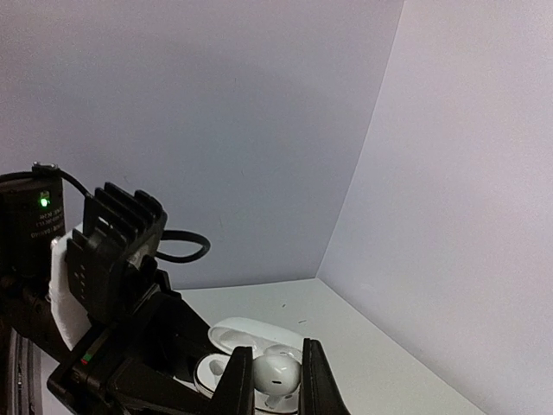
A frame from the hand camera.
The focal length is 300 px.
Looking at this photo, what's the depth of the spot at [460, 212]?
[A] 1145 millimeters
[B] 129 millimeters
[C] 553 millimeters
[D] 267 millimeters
C
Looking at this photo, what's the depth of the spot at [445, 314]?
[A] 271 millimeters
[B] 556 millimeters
B
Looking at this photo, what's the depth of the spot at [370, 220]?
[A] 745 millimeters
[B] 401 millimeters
A
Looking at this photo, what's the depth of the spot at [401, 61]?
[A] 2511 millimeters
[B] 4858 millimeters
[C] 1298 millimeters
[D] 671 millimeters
D
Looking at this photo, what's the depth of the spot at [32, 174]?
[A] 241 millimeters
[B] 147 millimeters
B
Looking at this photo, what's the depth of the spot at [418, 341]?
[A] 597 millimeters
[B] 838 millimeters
A
